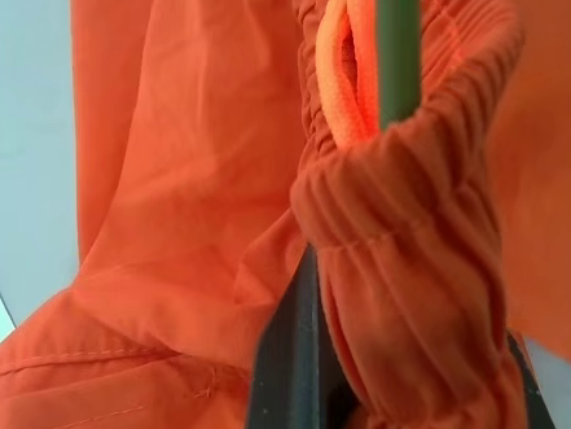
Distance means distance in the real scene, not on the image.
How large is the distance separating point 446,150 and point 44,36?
194 mm

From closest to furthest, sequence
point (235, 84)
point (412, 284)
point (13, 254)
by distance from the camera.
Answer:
point (412, 284) → point (235, 84) → point (13, 254)

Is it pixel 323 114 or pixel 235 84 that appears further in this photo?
pixel 235 84

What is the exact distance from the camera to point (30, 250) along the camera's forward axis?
208 mm

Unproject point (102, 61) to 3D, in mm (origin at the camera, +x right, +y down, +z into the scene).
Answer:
(-56, -47, 160)

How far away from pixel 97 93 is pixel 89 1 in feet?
0.094

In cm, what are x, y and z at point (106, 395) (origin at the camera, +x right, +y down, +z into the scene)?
(-3.4, 3.5, 10.0)

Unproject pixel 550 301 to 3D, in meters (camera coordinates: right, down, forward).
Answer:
(0.082, 0.027, 0.153)

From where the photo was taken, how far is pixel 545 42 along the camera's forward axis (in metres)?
0.141

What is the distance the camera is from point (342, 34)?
0.245 feet

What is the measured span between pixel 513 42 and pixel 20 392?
107 millimetres

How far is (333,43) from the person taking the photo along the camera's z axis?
0.244 feet

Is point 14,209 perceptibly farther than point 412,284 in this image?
Yes

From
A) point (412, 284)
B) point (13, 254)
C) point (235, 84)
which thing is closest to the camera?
point (412, 284)

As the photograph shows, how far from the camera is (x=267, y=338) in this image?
6.5 cm

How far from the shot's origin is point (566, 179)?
0.147m

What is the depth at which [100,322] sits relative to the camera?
0.359 ft

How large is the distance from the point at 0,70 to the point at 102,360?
15.9 centimetres

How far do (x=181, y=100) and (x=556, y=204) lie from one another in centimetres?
11.2

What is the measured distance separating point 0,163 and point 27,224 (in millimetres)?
28

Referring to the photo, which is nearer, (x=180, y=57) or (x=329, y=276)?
(x=329, y=276)

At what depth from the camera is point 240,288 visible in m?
0.108

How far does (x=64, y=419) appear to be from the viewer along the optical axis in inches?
3.90
